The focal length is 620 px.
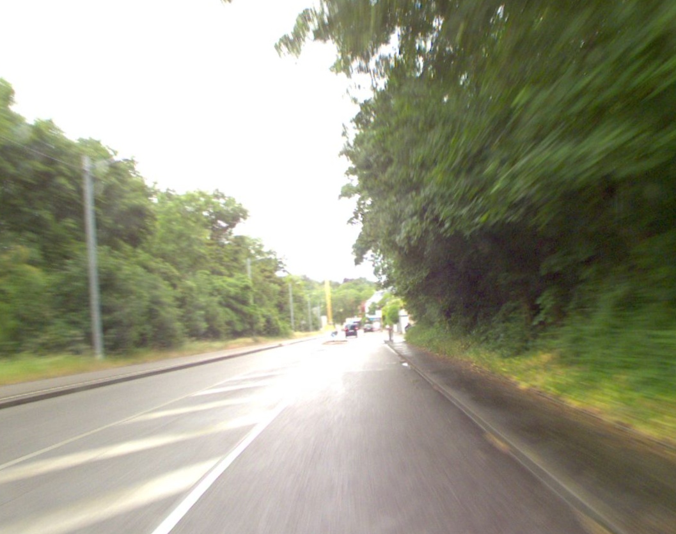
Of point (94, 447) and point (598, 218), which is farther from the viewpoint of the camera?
point (598, 218)

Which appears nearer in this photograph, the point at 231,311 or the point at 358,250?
the point at 358,250

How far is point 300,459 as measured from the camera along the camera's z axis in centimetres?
701

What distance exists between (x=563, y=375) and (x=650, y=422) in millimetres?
4240

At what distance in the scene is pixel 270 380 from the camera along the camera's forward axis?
17.7m

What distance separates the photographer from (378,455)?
23.6 feet

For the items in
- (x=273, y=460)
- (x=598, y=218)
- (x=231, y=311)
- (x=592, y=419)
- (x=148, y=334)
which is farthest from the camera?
(x=231, y=311)

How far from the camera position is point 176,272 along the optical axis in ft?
136

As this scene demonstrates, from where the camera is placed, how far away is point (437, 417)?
10.0 meters

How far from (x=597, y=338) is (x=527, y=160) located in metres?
5.52

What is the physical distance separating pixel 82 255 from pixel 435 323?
60.7ft

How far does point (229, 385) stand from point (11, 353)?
11438mm

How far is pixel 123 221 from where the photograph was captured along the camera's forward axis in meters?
33.5

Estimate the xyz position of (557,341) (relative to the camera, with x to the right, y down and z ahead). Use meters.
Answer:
(5.07, 1.75, 14.63)

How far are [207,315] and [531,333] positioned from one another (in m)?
31.9

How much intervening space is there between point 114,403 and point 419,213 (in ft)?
34.0

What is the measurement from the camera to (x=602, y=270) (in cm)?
1352

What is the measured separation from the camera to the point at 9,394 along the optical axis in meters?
14.4

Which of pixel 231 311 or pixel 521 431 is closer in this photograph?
pixel 521 431

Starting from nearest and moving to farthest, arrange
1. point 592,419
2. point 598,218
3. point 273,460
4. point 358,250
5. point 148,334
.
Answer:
point 273,460, point 592,419, point 598,218, point 148,334, point 358,250

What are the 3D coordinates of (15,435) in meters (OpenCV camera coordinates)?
(-4.84, 2.48, 8.84)

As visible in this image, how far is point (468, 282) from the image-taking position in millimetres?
28965

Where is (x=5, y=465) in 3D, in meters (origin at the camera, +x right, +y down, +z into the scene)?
(-3.80, 2.24, 6.71)
